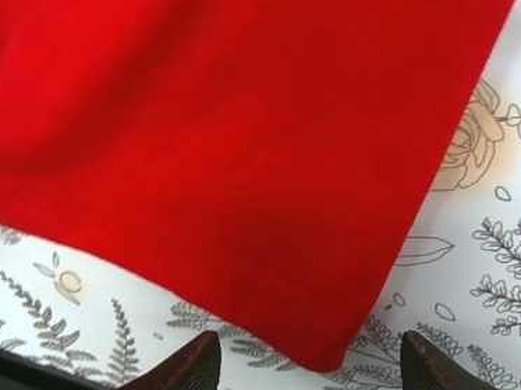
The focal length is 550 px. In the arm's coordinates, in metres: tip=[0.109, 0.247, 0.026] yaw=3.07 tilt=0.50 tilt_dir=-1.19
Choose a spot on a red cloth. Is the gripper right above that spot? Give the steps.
Red cloth: at (222, 114)
Going straight down, the gripper lands at: (319, 323)
Offset right in the image ≈ -0.025 m
Offset up in the image ≈ 0.058 m
Image right, in the arm's axes = (cos(yaw), sin(yaw)) = (cos(3.07), sin(3.07)) = (-0.997, 0.072)
Image up, in the arm's axes = (-sin(yaw), cos(yaw)) = (-0.072, -0.997)
Move = offset right × image right + offset up × image up = -0.025 × (-0.997, 0.072) + 0.058 × (-0.072, -0.997) = (0.021, -0.060) m
New position = tip + move = (0.109, 0.247) + (0.021, -0.060) = (0.130, 0.187) m
Distance to move = √(0.021² + (-0.060)²) = 0.064 m
Lined up (within 0.02 m)? 0.064 ≥ 0.02, so no
